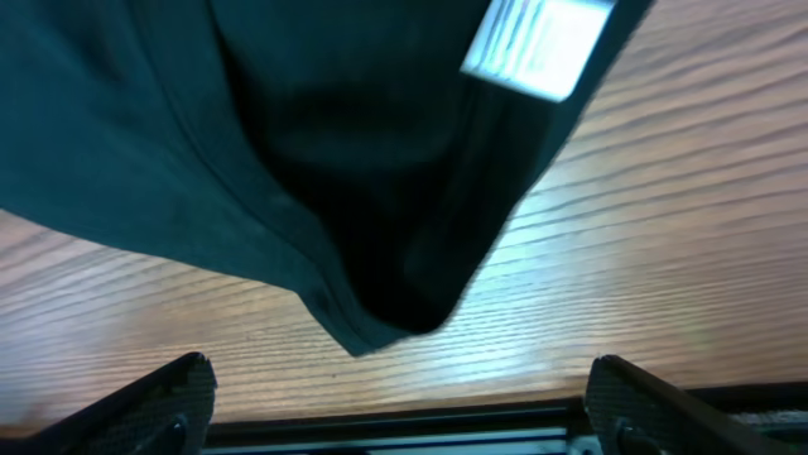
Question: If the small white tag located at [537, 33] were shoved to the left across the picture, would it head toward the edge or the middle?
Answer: The middle

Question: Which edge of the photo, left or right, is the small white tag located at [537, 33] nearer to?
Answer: Right

